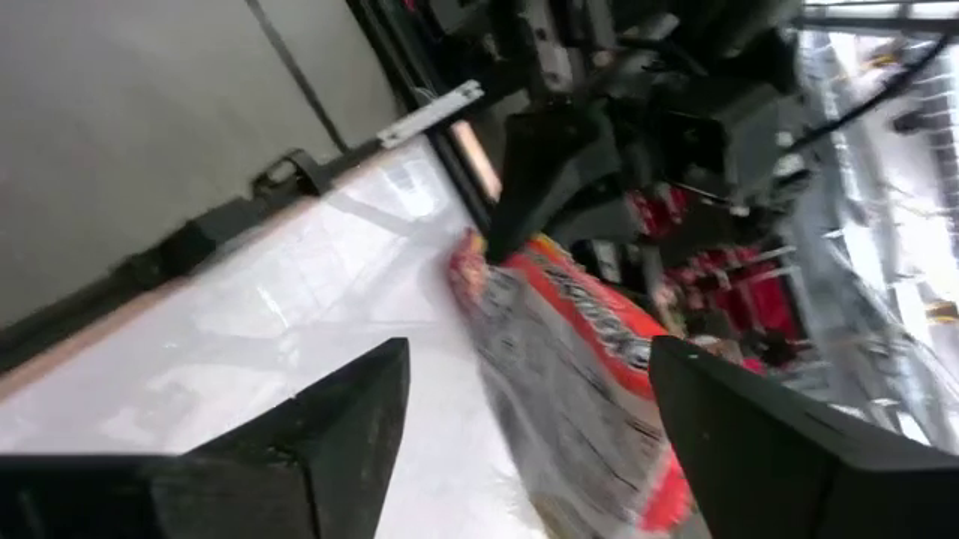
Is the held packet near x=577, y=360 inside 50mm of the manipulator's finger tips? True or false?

false

